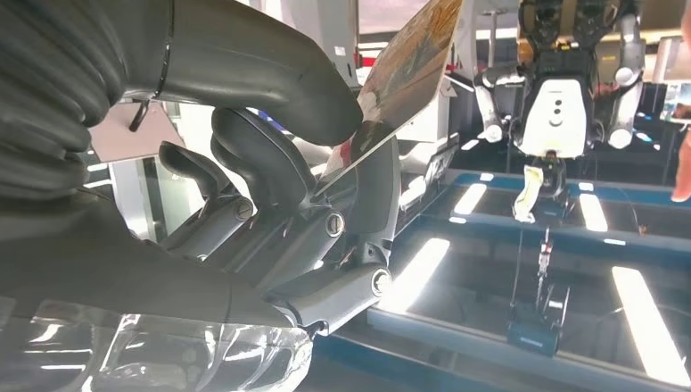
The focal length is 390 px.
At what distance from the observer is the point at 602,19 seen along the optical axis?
169.0cm

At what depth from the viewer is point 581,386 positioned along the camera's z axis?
2086 mm

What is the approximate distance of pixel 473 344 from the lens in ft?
7.63

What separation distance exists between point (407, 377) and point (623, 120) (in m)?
1.92

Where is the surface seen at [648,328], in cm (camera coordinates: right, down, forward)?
(192.5, 83.9, 236.8)

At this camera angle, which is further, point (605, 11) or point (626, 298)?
point (626, 298)

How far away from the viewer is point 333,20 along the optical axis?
1.30 m

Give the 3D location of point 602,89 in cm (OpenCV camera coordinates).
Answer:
(126.3, -52.3, 185.6)

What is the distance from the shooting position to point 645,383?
1.97 m

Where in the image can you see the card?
(403,66)

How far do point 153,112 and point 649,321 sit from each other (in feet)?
10.03

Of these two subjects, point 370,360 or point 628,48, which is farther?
point 370,360

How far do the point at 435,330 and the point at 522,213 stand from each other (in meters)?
0.99

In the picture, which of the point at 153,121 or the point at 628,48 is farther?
the point at 628,48

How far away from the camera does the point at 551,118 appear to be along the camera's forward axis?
1790 mm

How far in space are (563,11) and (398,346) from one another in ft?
7.09

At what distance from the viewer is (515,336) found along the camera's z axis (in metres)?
2.01

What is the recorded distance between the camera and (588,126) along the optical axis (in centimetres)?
177.0
